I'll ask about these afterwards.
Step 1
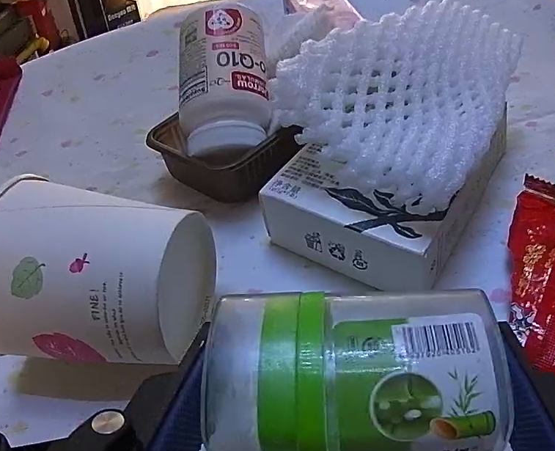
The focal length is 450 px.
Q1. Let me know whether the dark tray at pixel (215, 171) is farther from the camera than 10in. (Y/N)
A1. N

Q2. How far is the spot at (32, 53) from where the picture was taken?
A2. about 69.3in

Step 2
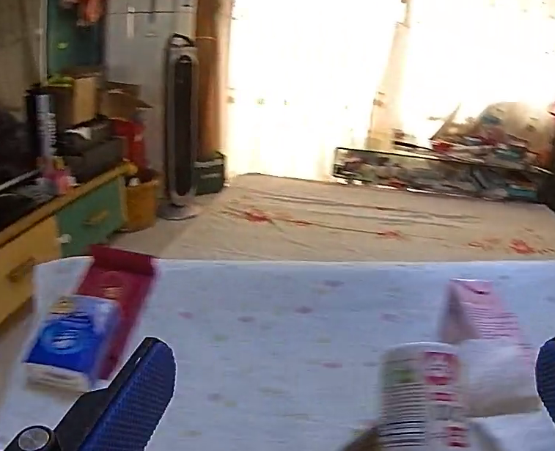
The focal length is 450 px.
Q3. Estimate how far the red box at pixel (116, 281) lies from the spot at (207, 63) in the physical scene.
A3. about 99.7in

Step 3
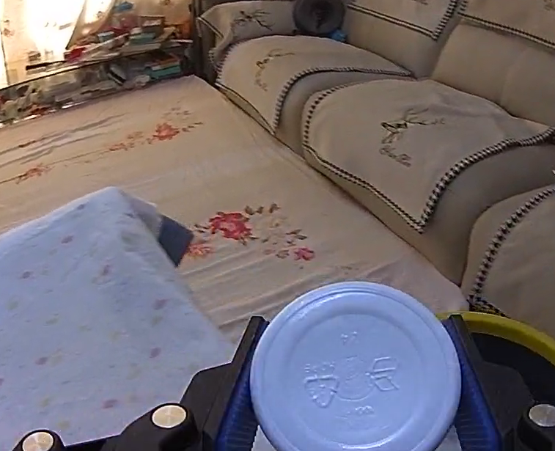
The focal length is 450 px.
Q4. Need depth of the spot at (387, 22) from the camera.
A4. about 69.7in

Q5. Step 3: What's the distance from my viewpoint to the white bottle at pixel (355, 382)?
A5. about 3.6in

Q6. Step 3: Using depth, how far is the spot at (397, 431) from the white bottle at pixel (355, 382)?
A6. about 0.5in

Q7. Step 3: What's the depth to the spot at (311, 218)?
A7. about 51.6in

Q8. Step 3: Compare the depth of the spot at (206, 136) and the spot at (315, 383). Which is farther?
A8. the spot at (206, 136)

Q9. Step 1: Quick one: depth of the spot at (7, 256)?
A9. about 5.4in

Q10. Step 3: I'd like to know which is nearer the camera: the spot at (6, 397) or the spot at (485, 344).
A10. the spot at (6, 397)

